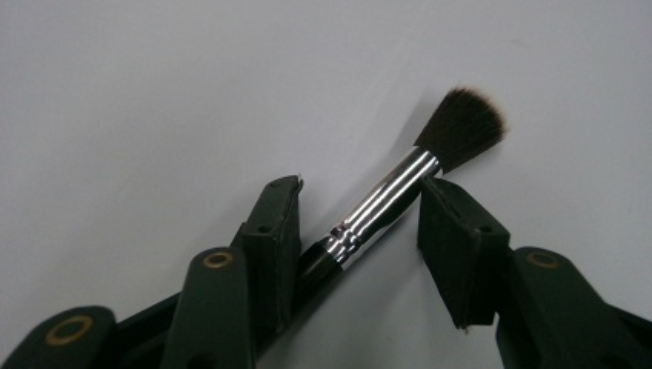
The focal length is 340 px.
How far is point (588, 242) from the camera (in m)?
0.111
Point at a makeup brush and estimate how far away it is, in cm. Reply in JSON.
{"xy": [463, 131], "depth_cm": 9.6}
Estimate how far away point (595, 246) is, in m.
0.110
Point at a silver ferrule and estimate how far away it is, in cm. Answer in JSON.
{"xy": [374, 214], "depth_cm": 9.6}
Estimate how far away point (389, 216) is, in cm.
9.3
